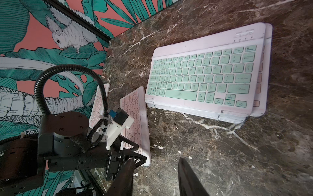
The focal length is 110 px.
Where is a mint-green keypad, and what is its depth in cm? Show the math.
Location: (200, 74)
Edges: (152, 65), (251, 76)
Apparent size = √((251 − 152)² + (76 − 65)²) = 100 px
Actual size ≈ 22.8 cm
Depth = focal length × actual size ÷ apparent size = 110 × 22.8 ÷ 100 = 25.1 cm
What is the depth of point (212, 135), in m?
0.235
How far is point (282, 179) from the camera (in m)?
0.163
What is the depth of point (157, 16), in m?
0.438
